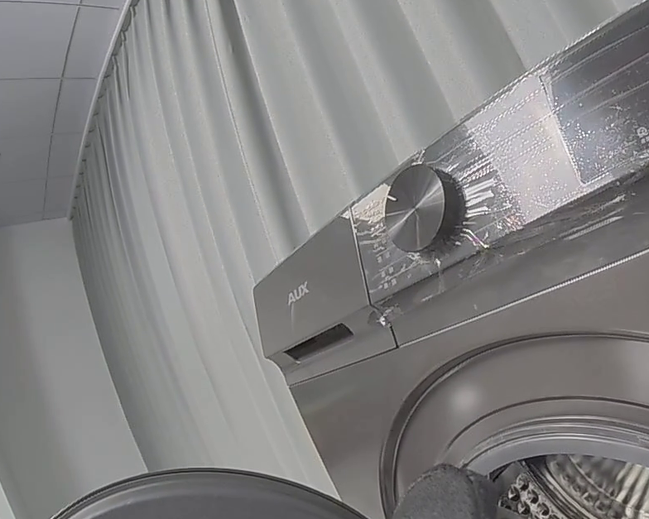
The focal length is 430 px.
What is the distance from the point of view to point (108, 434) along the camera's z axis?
3504 millimetres

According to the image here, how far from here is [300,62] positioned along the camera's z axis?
3.892 feet

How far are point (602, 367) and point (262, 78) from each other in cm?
132.2

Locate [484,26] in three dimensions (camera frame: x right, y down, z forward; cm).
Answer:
(30.0, -48.9, 78.4)

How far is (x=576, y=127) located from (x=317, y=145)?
1003 mm

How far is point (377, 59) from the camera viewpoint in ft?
3.195

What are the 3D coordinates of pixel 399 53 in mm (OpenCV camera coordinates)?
(152, -483, 952)

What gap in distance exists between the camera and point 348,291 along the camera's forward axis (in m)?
0.359

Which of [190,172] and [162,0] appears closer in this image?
[190,172]

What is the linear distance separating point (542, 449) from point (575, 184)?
0.180 metres

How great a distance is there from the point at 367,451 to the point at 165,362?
2278mm

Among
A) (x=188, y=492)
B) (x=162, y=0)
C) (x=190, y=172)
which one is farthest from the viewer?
(x=162, y=0)

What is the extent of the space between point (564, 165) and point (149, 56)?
2442mm

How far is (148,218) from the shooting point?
230.8 cm

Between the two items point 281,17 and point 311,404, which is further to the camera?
point 281,17

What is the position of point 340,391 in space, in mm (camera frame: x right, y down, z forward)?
(12, 127, 411)

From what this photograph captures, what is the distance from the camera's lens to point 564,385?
9.31 inches

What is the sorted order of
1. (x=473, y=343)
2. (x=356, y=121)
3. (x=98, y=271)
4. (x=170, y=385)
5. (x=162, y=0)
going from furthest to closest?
(x=98, y=271), (x=170, y=385), (x=162, y=0), (x=356, y=121), (x=473, y=343)

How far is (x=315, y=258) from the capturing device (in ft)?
1.328

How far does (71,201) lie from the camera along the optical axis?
406.8 centimetres

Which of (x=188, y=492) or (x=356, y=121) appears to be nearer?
(x=188, y=492)

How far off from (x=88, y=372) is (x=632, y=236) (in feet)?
13.982

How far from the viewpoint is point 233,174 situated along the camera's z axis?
59.24 inches
